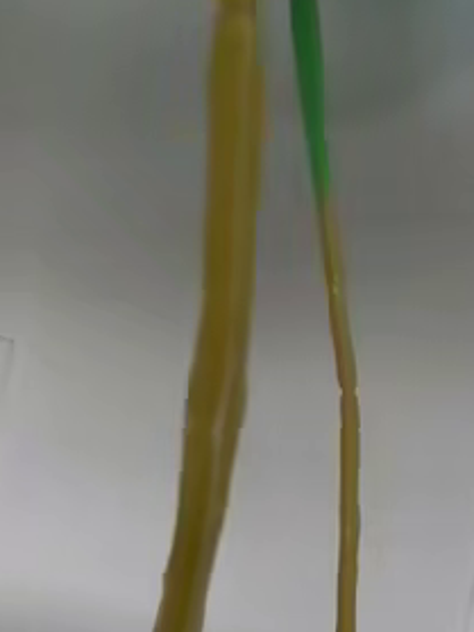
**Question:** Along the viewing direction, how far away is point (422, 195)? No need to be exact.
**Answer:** about 19 cm

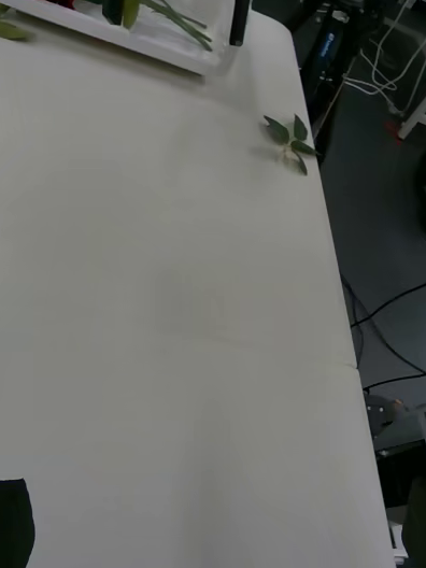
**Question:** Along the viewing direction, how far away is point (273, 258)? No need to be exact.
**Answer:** about 50 cm

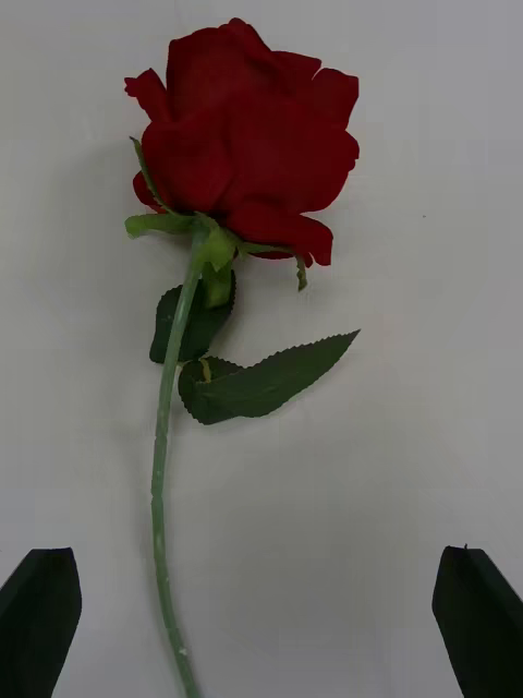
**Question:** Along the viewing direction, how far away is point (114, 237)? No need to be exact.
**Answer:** about 19 cm

